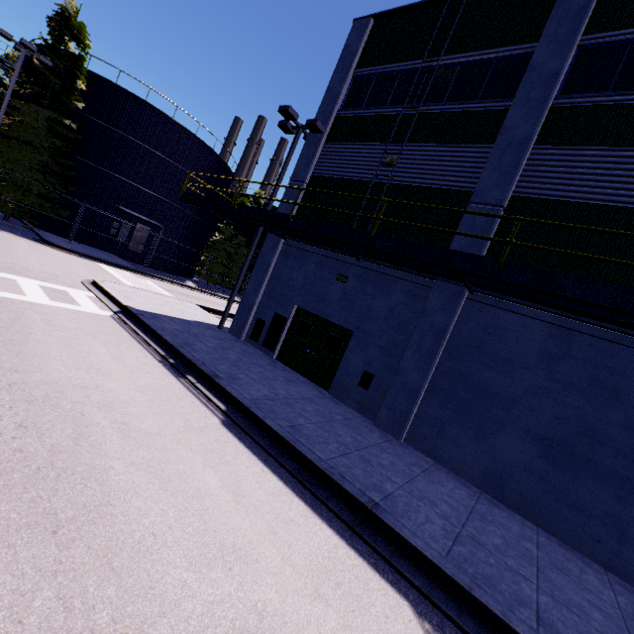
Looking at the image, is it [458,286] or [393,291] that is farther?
[393,291]

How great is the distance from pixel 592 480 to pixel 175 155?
31954mm

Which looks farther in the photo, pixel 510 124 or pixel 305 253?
pixel 305 253

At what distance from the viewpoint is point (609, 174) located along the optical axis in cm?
801

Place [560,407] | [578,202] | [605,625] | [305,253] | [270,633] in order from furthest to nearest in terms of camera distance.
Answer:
[305,253], [578,202], [560,407], [605,625], [270,633]

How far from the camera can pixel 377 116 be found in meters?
12.5

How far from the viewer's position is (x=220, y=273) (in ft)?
115

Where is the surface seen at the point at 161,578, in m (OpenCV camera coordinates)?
(-1.56, 2.62, 3.18)

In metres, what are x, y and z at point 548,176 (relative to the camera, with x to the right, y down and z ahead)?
(6.40, -3.88, 8.77)

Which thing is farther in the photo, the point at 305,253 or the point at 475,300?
the point at 305,253

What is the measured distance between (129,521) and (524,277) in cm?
723

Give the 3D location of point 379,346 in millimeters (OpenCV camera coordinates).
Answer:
(2098, 974, 10570)

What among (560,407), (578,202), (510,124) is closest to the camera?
(560,407)

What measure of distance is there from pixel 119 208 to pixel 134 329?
20.0 metres

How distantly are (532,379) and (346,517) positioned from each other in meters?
6.02

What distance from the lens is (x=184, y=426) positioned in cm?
602

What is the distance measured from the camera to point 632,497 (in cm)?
672

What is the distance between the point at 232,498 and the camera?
4668mm

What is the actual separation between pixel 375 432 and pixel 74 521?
24.5 feet

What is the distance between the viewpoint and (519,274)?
6074mm

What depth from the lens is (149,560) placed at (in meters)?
3.30

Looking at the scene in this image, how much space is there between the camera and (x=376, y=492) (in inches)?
235

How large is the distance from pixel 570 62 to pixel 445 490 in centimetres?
1220
